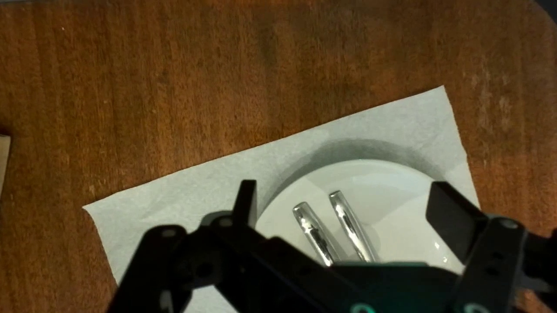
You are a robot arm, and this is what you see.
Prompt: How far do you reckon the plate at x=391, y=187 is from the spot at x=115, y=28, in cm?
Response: 28.4 cm.

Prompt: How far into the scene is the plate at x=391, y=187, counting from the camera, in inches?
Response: 11.5 in.

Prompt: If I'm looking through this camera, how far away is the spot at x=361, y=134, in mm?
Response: 298 mm.

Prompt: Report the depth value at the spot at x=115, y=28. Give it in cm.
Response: 28.1 cm.

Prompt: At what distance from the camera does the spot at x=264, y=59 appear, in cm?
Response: 28.9 cm.

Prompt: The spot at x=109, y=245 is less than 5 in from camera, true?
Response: No.

